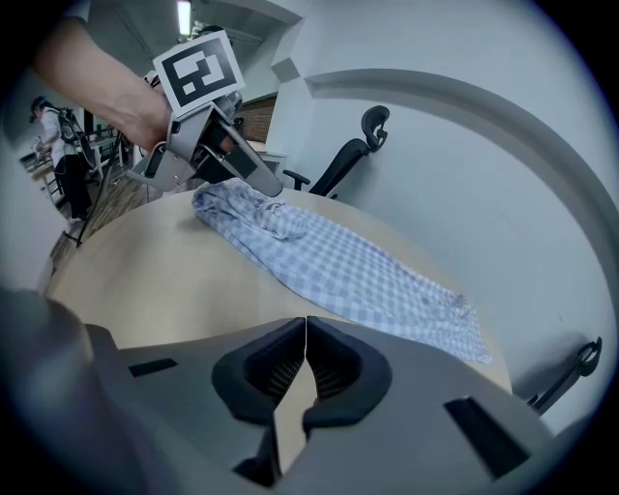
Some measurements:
| front-most of the pants near <338, 266>, point <218, 318> | point <218, 318> |
| lens-to-point <303, 315> distance | 15.3cm |
| distance the pants near <338, 266> to point <339, 256> | 2.6cm |
| point <339, 256> distance from lens | 26.2cm |
| viewer distance to point <432, 308> | 22.5cm |
| measured depth of point <397, 130> | 63.3cm |
| closer to camera (point <256, 128> vs point <414, 306>) | point <414, 306> |
